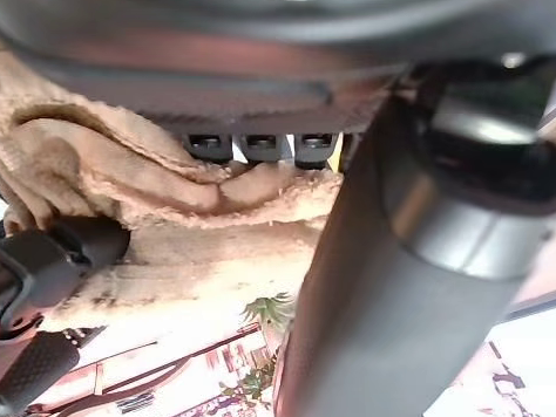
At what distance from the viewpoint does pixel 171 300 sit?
139mm

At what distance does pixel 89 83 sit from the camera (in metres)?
0.06

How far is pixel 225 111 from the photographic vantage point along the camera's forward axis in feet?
0.25

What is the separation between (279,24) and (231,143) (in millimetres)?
60

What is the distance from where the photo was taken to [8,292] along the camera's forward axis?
0.409 feet

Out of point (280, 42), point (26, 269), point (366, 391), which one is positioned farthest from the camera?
point (26, 269)

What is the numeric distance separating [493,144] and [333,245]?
31 millimetres

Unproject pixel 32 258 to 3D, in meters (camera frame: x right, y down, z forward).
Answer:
(-0.085, 0.018, 0.126)

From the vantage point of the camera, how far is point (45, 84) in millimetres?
107

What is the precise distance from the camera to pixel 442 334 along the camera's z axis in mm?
60

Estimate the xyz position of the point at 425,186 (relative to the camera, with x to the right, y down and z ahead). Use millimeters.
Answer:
(21, -3, 50)

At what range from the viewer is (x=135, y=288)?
136 mm

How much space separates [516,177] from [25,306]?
0.15m

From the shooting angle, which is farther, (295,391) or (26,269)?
(26,269)

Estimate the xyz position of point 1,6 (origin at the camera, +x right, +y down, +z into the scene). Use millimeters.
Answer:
(-39, -28, 52)

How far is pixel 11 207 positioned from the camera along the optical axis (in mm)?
130

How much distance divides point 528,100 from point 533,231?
19 mm

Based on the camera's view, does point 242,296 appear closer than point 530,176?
No

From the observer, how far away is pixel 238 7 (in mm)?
48

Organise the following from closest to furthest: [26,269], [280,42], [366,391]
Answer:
1. [280,42]
2. [366,391]
3. [26,269]

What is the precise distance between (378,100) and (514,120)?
0.02 meters

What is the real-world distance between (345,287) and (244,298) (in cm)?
9.4

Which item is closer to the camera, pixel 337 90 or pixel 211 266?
pixel 337 90
